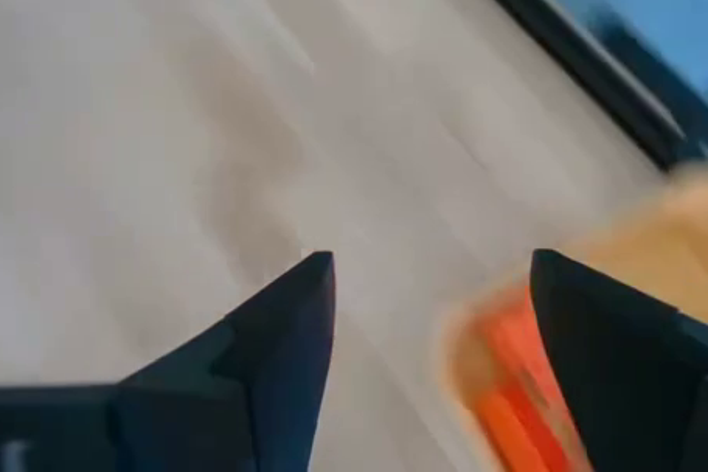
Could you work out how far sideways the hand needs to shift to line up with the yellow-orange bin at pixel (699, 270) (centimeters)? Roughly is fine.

right 20 cm

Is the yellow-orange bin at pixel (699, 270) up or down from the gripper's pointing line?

down

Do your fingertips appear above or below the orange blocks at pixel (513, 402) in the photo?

above

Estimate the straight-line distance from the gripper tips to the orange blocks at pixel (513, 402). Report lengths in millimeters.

approx. 231 mm

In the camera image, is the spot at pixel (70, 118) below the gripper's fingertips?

no

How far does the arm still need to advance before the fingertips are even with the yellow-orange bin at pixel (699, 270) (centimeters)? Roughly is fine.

approx. 20 cm

